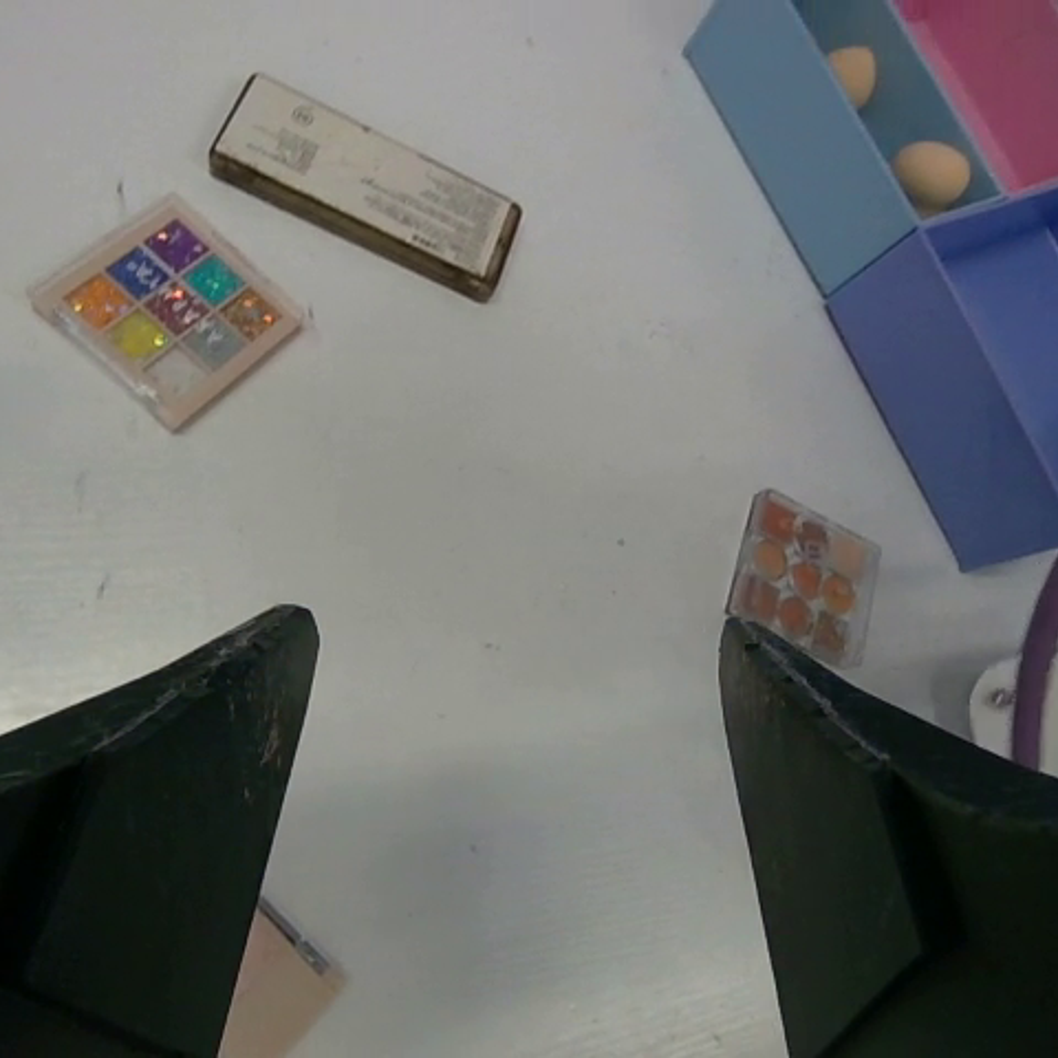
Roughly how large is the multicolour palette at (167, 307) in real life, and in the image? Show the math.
Physical size: about 7.2 cm
Opposite edges: (98, 245), (241, 375)
Size in the image = sqrt((241 - 98)^2 + (375 - 245)^2) = 193 px
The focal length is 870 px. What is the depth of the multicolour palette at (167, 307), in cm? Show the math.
Distance = focal length * physical size / size in the image = 870 * 7.2 / 193 = 32.5 cm
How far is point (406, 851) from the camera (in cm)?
31.5
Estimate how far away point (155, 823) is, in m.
0.094
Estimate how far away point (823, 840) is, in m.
0.094
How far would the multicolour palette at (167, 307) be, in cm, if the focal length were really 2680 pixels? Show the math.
Distance = focal length * physical size / size in the image = 2680 * 7.2 / 193 = 100.0 cm
